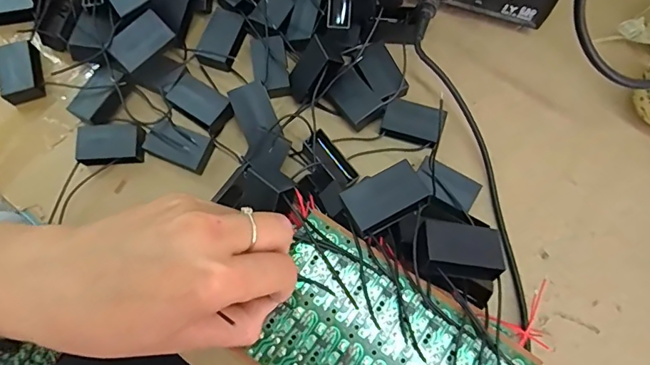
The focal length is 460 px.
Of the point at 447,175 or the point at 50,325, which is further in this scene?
the point at 447,175

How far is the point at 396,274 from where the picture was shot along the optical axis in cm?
27.5

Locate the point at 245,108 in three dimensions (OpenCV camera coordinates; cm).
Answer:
(-6.4, -5.9, 36.6)

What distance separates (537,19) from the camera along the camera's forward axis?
0.378 m

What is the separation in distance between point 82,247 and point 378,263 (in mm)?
160

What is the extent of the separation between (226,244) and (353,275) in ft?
0.325

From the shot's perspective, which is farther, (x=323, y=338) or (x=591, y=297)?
(x=591, y=297)

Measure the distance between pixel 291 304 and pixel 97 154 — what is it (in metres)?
0.205

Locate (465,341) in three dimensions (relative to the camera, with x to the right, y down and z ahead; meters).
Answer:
(0.080, 0.092, 0.262)

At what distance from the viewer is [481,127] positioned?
1.232 ft

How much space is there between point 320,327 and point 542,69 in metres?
0.289

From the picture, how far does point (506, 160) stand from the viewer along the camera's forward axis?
368 mm

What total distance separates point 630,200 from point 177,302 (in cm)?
35.0

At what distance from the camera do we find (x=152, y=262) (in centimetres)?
19.3

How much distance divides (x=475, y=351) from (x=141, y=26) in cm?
33.4

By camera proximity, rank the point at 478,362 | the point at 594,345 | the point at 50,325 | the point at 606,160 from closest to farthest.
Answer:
1. the point at 50,325
2. the point at 478,362
3. the point at 594,345
4. the point at 606,160

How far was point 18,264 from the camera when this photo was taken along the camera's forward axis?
7.96 inches

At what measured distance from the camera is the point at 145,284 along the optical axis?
0.625 ft

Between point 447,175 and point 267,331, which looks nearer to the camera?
point 267,331

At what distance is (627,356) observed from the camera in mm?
326

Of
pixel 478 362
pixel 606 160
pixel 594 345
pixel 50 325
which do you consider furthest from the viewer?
pixel 606 160

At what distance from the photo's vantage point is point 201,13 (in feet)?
1.323

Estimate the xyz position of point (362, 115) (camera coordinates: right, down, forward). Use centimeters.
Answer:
(3.0, -5.3, 36.0)
